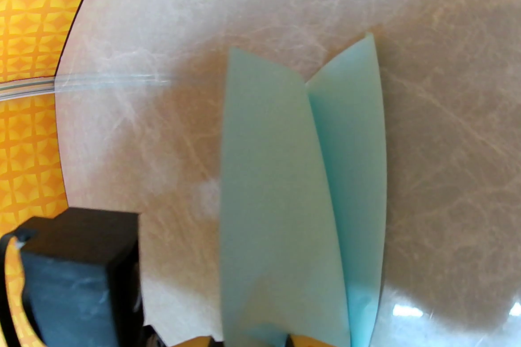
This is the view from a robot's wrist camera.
fingertips to the light-blue paper seen at (304, 168), forward component along the approach axis only? Roughly is fine. 31 millimeters.
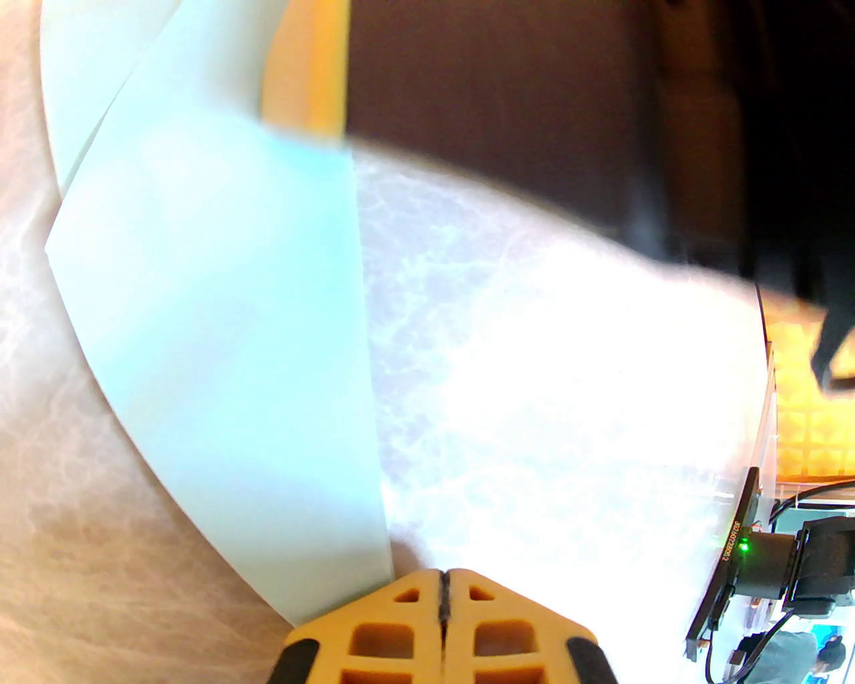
fingertips to the paper seen at (203, 246), forward component along the approach axis only? Roughly is fine. 8 millimeters.
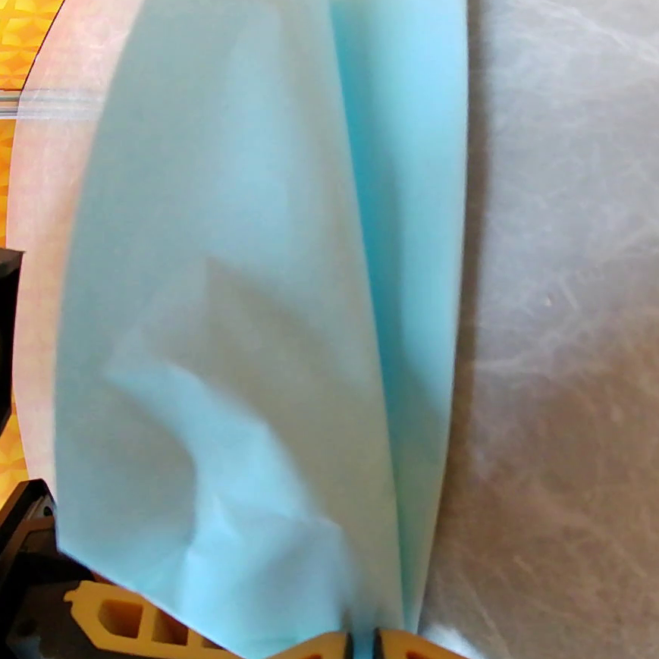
fingertips to the light-blue paper seen at (258, 337), forward component along the approach axis only? Roughly is fine. 13 millimeters.
